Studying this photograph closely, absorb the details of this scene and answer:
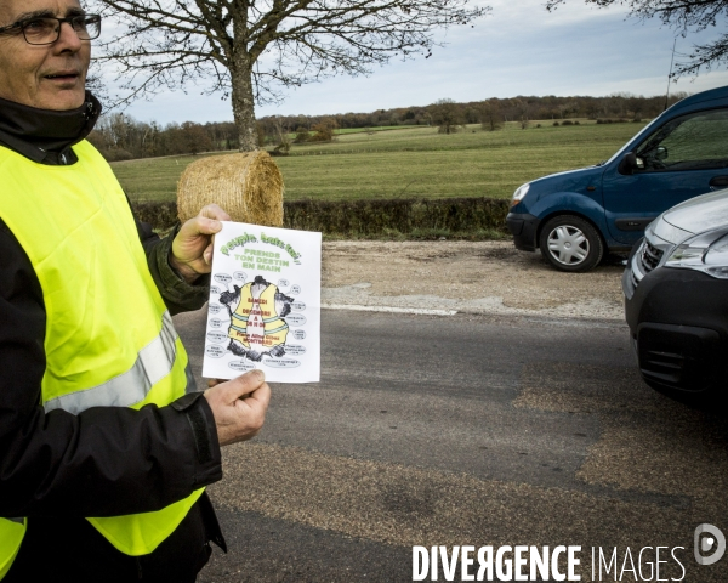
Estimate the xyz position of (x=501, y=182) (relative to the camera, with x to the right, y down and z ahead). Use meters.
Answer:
(6.01, -4.74, 30.09)

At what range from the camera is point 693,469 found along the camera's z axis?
3.85m

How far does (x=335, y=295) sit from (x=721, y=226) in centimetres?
531

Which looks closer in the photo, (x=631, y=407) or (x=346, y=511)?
(x=346, y=511)

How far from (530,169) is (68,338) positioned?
36.5 meters

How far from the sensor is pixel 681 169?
27.2 ft

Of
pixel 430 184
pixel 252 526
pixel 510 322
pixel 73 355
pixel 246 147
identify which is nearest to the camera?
pixel 73 355

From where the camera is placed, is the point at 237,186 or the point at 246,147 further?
the point at 246,147

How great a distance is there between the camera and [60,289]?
1.31 m

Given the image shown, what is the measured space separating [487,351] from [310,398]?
1.79 meters

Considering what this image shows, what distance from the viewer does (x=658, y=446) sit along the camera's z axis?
4.16m

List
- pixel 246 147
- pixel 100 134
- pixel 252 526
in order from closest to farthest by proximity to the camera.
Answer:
pixel 252 526
pixel 246 147
pixel 100 134

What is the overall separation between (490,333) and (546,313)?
933 millimetres

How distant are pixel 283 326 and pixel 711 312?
283 centimetres

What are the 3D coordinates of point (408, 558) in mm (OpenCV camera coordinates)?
(204, 1229, 3182)

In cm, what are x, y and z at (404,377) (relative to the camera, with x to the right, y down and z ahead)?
(33, 69, 559)

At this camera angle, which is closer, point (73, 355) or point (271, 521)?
point (73, 355)

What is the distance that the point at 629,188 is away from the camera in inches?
342

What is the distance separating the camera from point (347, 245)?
12508mm

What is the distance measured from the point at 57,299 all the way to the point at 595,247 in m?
8.52

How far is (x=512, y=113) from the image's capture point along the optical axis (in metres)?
75.4

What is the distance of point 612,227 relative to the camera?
8.86 metres

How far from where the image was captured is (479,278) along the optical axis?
9.09m
